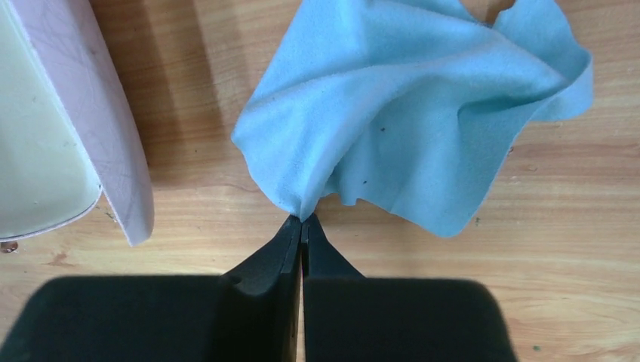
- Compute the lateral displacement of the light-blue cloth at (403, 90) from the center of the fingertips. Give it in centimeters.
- 3.4 centimeters to the right
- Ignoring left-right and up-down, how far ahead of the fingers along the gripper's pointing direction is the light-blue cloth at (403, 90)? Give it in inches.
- 0.4 inches
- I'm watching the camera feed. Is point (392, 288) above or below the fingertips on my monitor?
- below
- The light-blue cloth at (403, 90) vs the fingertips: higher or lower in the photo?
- higher
